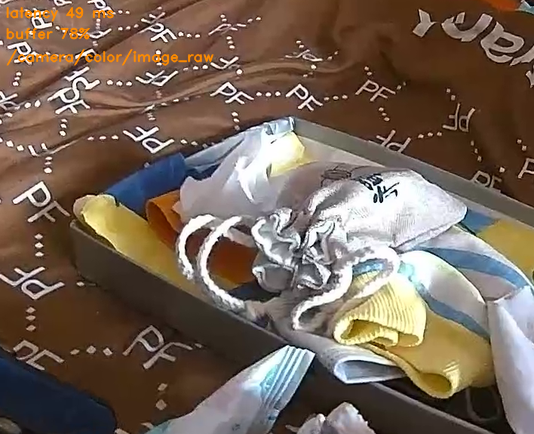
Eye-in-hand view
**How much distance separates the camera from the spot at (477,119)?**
50.6 centimetres

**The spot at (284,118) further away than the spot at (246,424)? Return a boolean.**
true

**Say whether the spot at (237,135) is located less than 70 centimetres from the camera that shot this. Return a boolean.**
true

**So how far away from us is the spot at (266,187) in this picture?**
29.4 centimetres

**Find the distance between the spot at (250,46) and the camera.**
56.9 centimetres

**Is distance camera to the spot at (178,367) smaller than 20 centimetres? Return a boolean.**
false

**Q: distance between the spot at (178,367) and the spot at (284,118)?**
28.3 centimetres

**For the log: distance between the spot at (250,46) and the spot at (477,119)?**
24.2 centimetres

